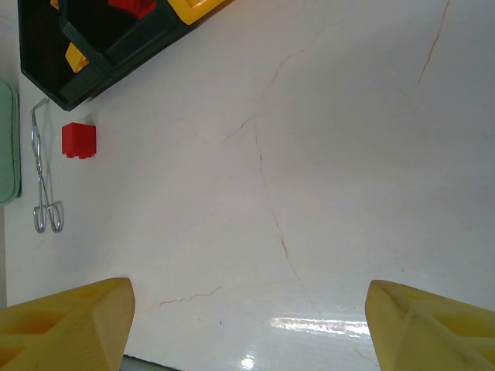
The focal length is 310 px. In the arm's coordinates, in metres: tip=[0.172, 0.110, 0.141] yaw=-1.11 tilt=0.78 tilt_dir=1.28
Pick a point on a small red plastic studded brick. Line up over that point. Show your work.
Small red plastic studded brick: at (79, 140)
Spot straight below the gripper: (366, 242)
Gap right in the picture ≈ -0.356 m
Gap up in the picture ≈ 0.102 m
Picture right, in the arm's axes = (cos(yaw), sin(yaw)) = (cos(-1.11), sin(-1.11)) = (0.445, -0.896)
Picture up, in the arm's axes = (-sin(yaw), cos(yaw)) = (0.896, 0.445)
Move = gap right × picture right + gap up × picture up = -0.356 × (0.445, -0.896) + 0.102 × (0.896, 0.445) = (-0.067, 0.364) m
Goal = tip + move = (0.172, 0.110) + (-0.067, 0.364) = (0.105, 0.474) m
Distance to move = √((-0.067)² + 0.364²) = 0.370 m
Already lined up (within 0.02 m)? 0.370 ≥ 0.02, so no
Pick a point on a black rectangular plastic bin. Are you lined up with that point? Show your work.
Black rectangular plastic bin: at (108, 69)
Spot straight below the gripper: (366, 242)
Gap right in the picture ≈ -0.262 m
Gap up in the picture ≈ 0.168 m
Picture right, in the arm's axes = (cos(yaw), sin(yaw)) = (cos(-1.11), sin(-1.11)) = (0.445, -0.896)
Picture up, in the arm's axes = (-sin(yaw), cos(yaw)) = (0.896, 0.445)
Move = gap right × picture right + gap up × picture up = -0.262 × (0.445, -0.896) + 0.168 × (0.896, 0.445) = (0.034, 0.310) m
Goal = tip + move = (0.172, 0.110) + (0.034, 0.310) = (0.206, 0.420) m
Distance to move = √(0.034² + 0.310²) = 0.312 m
Lined up (within 0.02 m)? 0.312 ≥ 0.02, so no
